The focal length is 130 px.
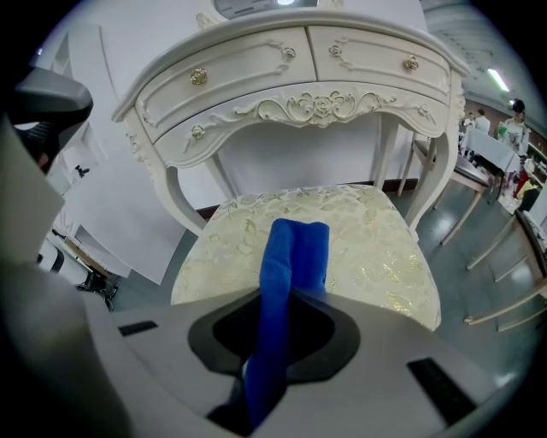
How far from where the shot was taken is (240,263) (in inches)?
5.65

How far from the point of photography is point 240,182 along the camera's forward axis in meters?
0.78

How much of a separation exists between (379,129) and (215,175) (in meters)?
0.92

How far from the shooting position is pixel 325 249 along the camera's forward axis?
0.11 meters

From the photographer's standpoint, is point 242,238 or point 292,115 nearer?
point 242,238

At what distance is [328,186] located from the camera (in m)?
0.22

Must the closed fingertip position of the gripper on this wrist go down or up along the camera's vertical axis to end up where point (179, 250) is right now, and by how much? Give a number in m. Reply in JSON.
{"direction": "down", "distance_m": 0.153}

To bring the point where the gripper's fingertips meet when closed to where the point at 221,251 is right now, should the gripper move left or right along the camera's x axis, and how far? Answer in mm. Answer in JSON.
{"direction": "left", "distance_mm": 66}

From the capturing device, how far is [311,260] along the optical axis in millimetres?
111

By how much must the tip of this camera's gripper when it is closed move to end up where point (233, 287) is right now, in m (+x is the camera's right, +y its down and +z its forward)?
(-0.037, 0.016, 0.018)

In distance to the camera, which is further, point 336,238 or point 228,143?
point 228,143

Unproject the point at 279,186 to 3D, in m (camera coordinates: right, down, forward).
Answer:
(0.021, -0.226, 0.791)

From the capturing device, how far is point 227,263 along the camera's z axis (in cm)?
14.7

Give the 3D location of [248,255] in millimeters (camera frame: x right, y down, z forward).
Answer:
(-33, 40, 150)

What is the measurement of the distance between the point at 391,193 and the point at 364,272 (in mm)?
1002

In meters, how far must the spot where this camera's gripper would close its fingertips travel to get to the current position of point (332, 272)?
0.06

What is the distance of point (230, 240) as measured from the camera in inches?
6.83

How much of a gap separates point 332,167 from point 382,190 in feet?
1.43

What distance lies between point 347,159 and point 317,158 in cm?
18.1

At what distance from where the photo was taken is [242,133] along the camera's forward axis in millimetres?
565

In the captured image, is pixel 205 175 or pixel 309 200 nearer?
pixel 309 200

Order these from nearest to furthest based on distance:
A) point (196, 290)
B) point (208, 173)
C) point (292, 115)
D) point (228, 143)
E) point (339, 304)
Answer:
point (339, 304)
point (196, 290)
point (292, 115)
point (228, 143)
point (208, 173)

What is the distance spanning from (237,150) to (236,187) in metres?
0.24

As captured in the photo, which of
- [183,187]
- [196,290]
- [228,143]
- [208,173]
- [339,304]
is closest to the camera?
[339,304]

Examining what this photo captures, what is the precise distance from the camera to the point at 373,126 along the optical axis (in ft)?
1.61

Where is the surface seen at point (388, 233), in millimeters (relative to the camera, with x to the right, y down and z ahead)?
(135, 13, 125)

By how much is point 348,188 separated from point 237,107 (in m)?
0.25
